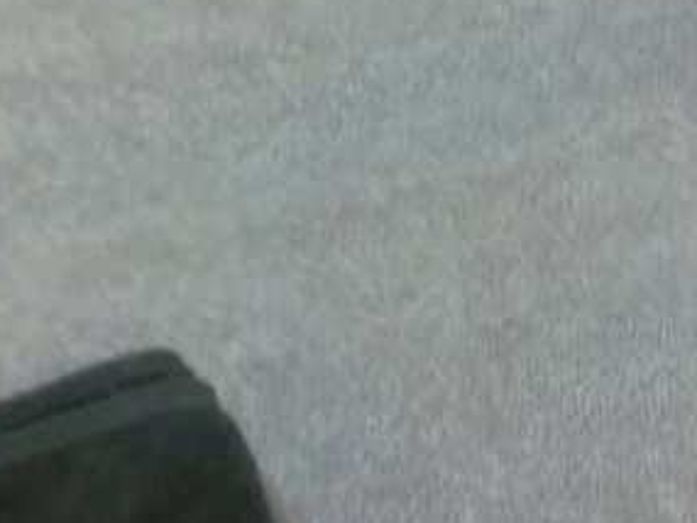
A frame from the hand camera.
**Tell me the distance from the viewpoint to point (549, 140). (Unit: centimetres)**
44.9 cm

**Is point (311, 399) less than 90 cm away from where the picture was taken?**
yes

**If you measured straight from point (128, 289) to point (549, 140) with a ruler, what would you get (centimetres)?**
13.3 cm

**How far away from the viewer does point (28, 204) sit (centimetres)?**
45.7 cm

